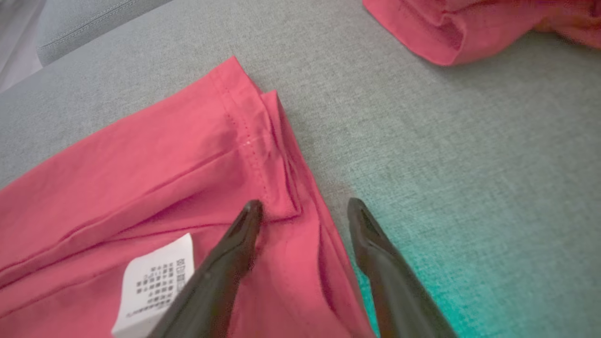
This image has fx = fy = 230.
Question: What is the depth value of the white care label at (x=155, y=277)?
Answer: ~3.3 in

Question: How far into the scene is pixel (x=161, y=172), counting from the camera?
Answer: ~4.0 in

Question: Which one is more distant from the lens: pixel (x=83, y=140) or pixel (x=405, y=224)?
Answer: pixel (x=83, y=140)

Question: Tell me how far into the scene pixel (x=482, y=101) sits, measured from the camera.
Answer: ~4.3 in

Question: Estimate depth: pixel (x=484, y=102).
Answer: ~4.3 in

Question: Depth-wise, pixel (x=227, y=45) or pixel (x=444, y=199): which comes first?
Answer: pixel (x=444, y=199)

